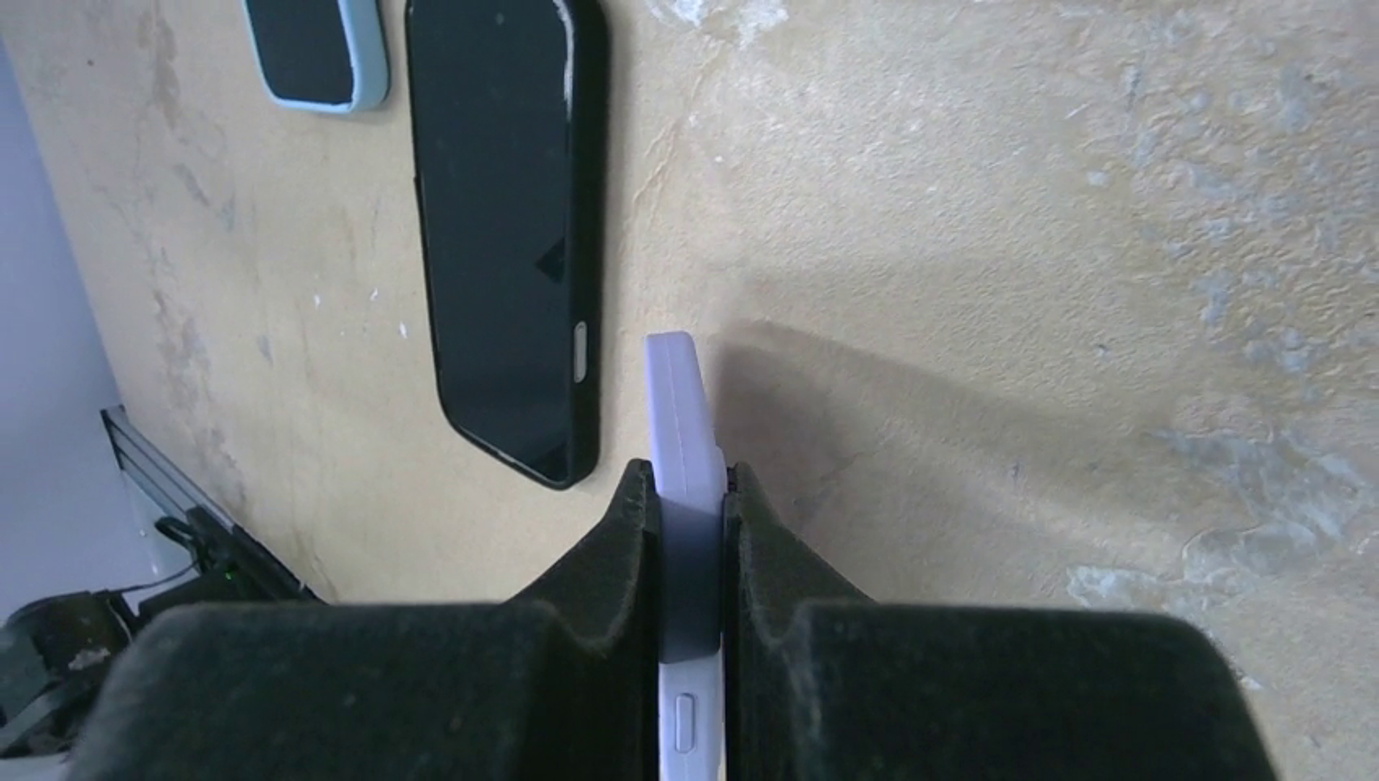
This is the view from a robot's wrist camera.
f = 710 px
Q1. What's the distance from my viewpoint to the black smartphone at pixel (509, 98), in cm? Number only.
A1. 19.0

